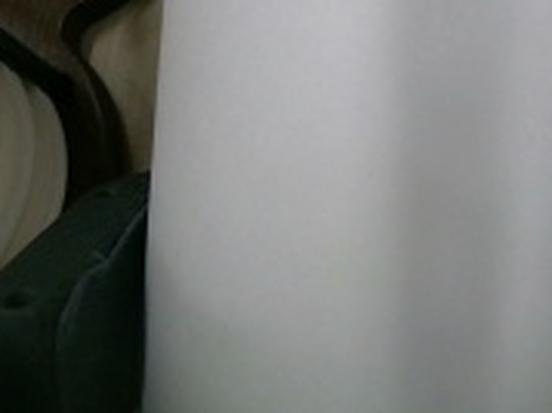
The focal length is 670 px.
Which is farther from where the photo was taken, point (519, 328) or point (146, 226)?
point (146, 226)

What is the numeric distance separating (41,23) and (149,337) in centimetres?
14.8

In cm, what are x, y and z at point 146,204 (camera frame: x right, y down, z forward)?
(-1.5, 0.0, 8.4)

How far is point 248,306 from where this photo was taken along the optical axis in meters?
0.06

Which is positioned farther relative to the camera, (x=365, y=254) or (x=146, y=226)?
(x=146, y=226)

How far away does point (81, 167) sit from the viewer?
183mm

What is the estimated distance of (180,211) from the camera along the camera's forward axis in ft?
0.22

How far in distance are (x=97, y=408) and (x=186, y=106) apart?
3.3cm

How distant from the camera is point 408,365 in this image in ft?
0.18

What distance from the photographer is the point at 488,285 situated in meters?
0.05

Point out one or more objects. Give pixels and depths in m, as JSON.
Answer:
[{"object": "cup wall", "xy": [451, 164], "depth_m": 0.052}]

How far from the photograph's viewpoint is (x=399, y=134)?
5.3cm

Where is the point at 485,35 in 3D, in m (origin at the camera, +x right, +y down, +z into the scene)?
(0.017, -0.014, 0.051)

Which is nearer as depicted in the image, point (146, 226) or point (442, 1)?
point (442, 1)

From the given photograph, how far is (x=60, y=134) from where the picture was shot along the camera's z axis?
0.600 ft

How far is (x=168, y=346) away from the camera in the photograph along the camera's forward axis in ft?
0.23

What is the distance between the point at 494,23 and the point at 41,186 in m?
0.14
